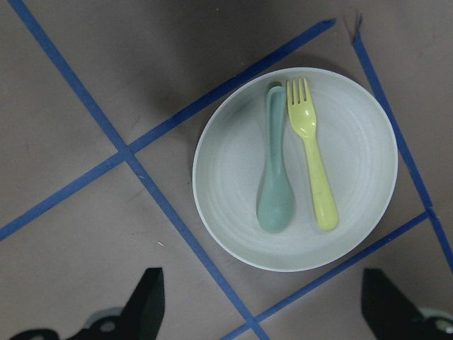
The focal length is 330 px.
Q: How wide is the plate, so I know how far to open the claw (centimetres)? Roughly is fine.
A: Approx. 21 cm.
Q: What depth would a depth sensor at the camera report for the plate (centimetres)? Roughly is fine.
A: Approx. 35 cm.
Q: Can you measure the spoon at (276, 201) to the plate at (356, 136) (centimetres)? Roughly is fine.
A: Approx. 11 cm.
